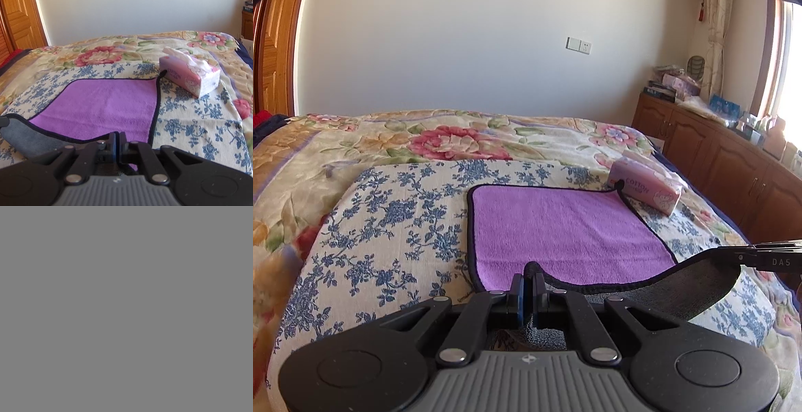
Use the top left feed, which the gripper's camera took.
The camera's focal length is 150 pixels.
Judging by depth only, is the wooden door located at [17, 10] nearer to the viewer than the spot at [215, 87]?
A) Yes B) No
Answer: B) No
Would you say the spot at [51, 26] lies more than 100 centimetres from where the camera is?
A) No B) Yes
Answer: B) Yes
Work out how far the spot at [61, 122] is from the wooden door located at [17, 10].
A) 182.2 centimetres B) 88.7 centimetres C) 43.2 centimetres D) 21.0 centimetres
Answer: A) 182.2 centimetres
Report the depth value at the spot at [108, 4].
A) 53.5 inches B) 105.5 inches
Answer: A) 53.5 inches
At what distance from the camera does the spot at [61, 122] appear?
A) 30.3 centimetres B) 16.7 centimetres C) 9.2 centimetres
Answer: A) 30.3 centimetres
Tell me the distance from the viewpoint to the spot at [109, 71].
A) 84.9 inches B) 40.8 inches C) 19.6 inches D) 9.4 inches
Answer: C) 19.6 inches
